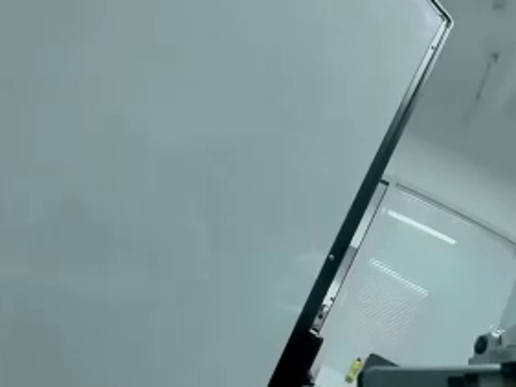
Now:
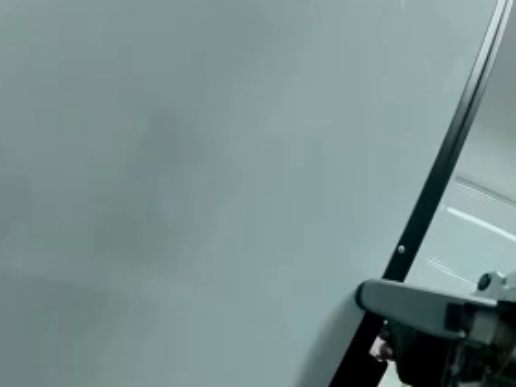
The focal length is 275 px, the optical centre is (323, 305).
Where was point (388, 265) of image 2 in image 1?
[320, 271]
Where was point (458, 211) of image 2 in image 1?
[399, 215]
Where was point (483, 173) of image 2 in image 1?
[420, 180]
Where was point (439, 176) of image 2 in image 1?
[363, 201]
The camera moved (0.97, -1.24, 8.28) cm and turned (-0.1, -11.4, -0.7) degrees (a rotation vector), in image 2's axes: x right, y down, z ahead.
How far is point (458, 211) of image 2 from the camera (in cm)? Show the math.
Match in image 1: (399, 215)
Lens distortion: too large to triangulate
Depth ≈ 199.6 cm
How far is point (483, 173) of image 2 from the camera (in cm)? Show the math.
Match in image 1: (420, 180)
Lens distortion: too large to triangulate
Depth ≈ 194.4 cm
